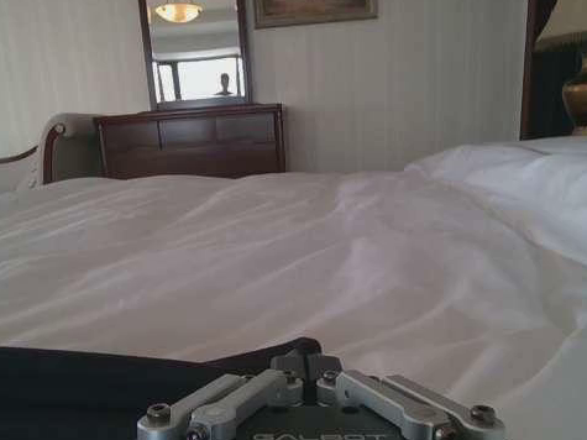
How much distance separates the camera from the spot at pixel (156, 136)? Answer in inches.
117.2
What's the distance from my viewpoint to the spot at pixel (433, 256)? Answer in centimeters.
51.0
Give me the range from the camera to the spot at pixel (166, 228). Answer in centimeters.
74.3
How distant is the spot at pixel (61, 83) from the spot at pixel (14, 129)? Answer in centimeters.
50.5
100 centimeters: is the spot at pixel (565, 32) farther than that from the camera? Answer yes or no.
Yes.
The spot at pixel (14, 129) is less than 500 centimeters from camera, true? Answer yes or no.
Yes.
